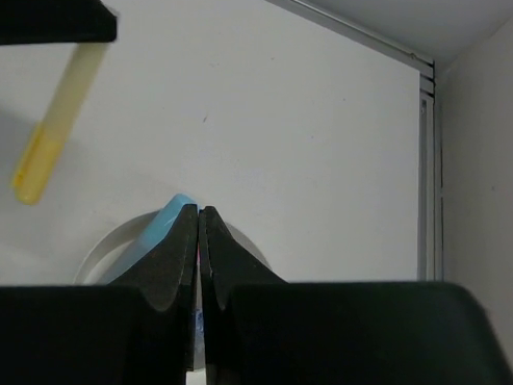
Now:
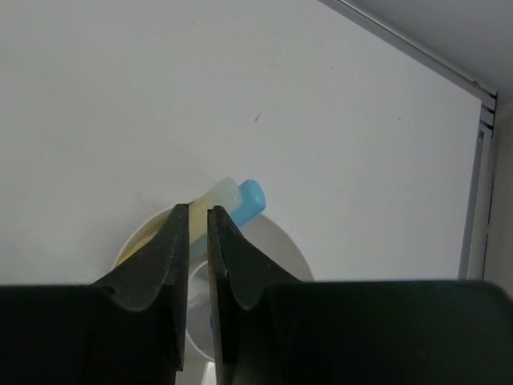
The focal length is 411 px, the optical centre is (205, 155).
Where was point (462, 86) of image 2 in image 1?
[399, 59]
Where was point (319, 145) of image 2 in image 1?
[267, 139]
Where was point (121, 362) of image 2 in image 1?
on the gripper
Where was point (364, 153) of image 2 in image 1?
[312, 140]
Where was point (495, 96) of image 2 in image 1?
[432, 64]
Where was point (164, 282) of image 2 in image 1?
on the gripper
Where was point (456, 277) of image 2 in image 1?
[416, 248]
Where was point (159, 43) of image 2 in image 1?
hidden
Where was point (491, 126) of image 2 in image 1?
[432, 94]
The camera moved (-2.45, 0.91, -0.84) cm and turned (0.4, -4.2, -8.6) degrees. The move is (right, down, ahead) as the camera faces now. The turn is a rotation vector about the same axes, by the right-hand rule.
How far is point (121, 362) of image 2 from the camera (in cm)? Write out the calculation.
Match in image 1: it moves with the camera, so can't triangulate
Depth ≈ 5.2 cm
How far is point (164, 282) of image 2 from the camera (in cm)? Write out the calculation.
Match in image 1: it moves with the camera, so can't triangulate
Depth ≈ 8.1 cm
